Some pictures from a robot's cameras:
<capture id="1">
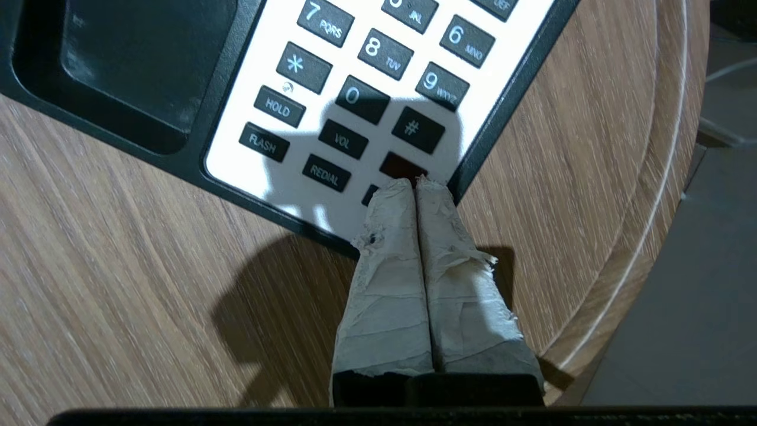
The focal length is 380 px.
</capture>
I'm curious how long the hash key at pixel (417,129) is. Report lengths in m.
That's around 0.014 m.
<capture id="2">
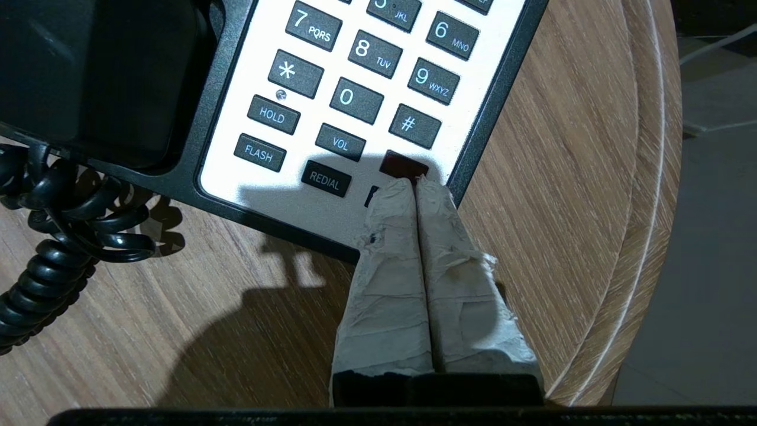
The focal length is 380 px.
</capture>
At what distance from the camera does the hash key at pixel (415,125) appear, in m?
Roughly 0.121 m from the viewpoint.
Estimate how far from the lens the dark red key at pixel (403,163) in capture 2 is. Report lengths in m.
Estimated at 0.123 m.
